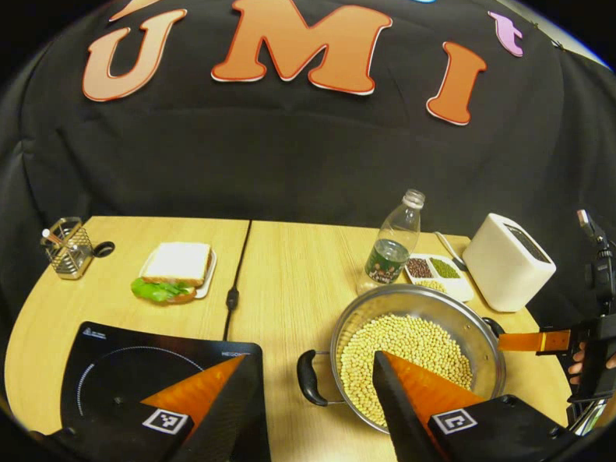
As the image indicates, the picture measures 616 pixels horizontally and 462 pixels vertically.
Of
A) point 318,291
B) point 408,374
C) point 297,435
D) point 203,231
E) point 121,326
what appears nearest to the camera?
point 408,374

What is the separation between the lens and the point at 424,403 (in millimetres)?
74

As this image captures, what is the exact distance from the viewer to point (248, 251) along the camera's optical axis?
1.574ft

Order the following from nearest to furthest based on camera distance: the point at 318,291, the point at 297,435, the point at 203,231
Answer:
the point at 297,435 < the point at 318,291 < the point at 203,231

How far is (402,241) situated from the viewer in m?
0.317

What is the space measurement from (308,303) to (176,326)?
21.0 centimetres

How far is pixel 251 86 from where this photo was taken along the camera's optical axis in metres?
0.407

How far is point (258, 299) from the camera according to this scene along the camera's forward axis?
0.373 meters

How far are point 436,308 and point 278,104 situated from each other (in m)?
0.509

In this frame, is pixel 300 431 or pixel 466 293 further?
pixel 466 293

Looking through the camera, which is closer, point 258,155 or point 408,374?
point 408,374

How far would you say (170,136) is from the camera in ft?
1.500

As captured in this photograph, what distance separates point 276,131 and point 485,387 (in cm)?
62.1

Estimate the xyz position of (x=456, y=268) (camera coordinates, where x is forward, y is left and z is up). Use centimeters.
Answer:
(49.0, -33.9, -9.1)

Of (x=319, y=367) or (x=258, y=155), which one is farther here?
(x=258, y=155)

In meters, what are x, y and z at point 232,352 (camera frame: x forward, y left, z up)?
(0.246, 0.088, -0.158)

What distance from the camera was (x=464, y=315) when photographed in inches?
12.14

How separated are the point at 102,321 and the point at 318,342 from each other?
33.5cm

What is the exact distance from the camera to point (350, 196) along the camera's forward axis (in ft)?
1.934

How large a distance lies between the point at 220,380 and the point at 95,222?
662 mm

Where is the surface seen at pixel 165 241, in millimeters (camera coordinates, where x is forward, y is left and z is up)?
(472, 305, -20)

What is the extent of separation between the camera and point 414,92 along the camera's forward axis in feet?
1.377

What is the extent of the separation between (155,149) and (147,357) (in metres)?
0.490
